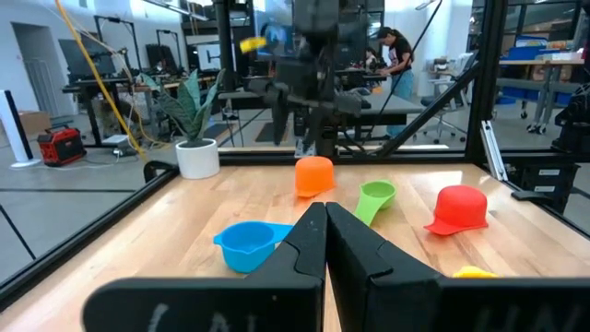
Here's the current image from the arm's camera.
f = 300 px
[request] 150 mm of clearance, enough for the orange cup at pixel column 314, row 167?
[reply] Yes.
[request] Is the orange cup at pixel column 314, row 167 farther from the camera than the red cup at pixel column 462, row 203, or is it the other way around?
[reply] The orange cup.
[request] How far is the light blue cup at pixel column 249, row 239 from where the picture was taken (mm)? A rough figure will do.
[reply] About 413 mm.
